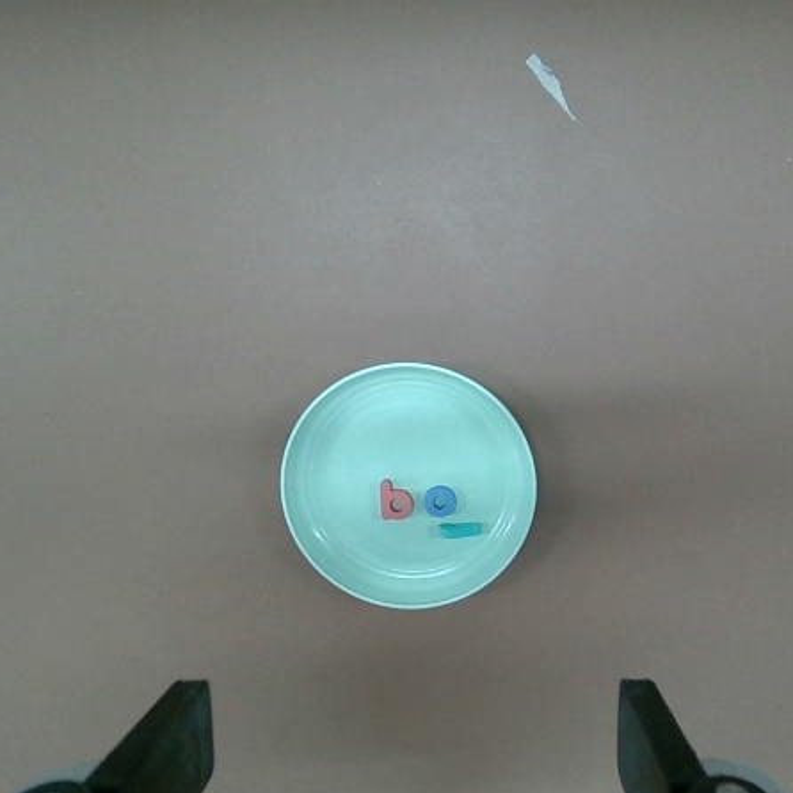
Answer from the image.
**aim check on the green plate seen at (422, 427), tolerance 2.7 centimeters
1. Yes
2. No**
2

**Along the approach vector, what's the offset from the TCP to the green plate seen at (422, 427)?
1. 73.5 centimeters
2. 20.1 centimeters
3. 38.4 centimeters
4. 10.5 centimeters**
3

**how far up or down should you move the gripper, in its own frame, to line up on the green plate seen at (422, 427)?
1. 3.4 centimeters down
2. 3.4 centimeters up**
2

